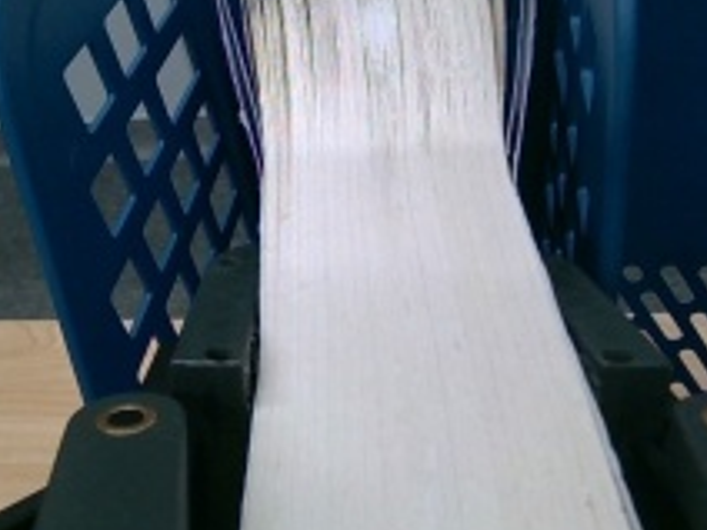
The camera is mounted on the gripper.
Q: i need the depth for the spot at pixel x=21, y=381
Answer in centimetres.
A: 40.3 cm
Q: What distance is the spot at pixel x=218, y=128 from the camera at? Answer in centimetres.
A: 17.9 cm
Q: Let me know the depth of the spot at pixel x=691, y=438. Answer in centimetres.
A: 6.8 cm
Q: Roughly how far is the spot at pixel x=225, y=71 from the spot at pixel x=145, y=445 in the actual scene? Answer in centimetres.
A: 13.5 cm
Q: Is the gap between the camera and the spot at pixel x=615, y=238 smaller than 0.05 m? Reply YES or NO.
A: NO
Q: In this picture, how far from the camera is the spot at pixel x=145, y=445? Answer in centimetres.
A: 6.5 cm
